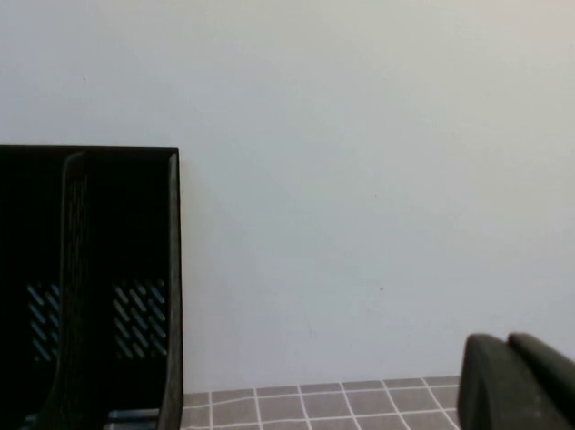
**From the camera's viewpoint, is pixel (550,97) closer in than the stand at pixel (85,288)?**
No

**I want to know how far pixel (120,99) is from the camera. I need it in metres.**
It's 0.522 m away.

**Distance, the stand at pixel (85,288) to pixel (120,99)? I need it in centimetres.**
Roughly 17.8 cm in a straight line.

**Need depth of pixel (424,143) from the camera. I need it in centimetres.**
Depth: 57.8 cm.

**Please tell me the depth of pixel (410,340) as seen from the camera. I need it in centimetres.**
The depth is 62.4 cm.

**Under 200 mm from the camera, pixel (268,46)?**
No

